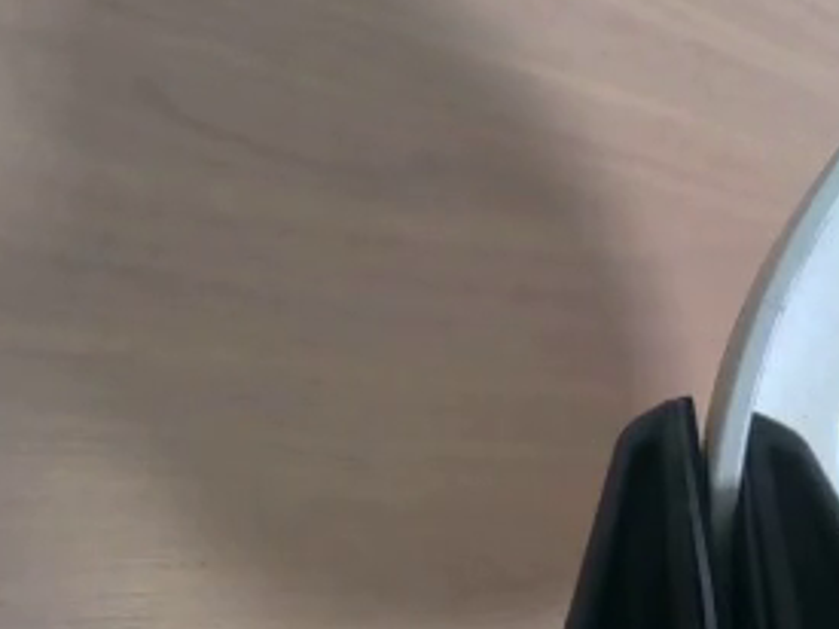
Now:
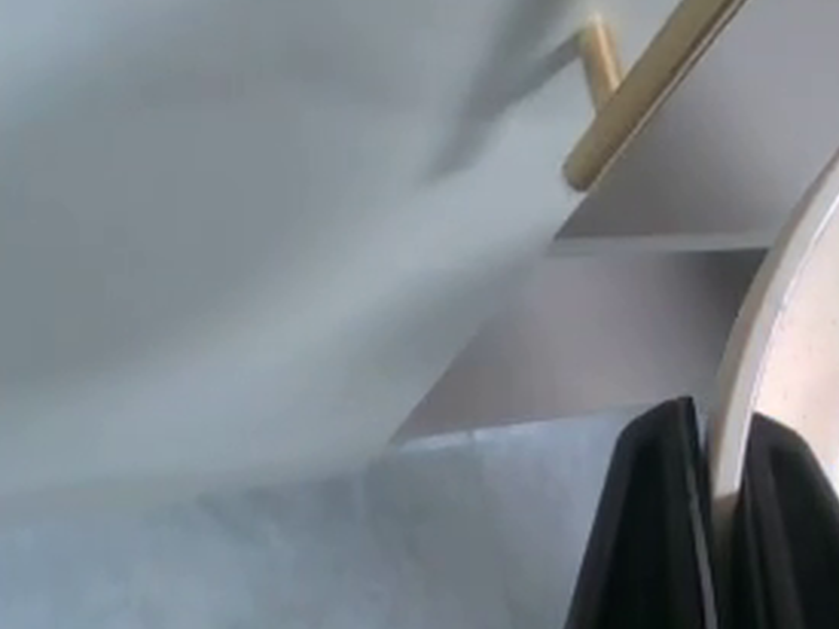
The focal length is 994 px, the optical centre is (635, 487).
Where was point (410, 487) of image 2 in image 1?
out of view
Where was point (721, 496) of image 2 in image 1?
on the gripper
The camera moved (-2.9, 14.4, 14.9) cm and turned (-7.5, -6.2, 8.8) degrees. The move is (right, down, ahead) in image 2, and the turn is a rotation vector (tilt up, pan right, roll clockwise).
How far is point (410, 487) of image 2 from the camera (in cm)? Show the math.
Match in image 1: out of view, so can't triangulate
Depth by eye ≈ 79.0 cm
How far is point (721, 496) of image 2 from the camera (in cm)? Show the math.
Match in image 1: it moves with the camera, so can't triangulate
Depth by eye ≈ 10.0 cm
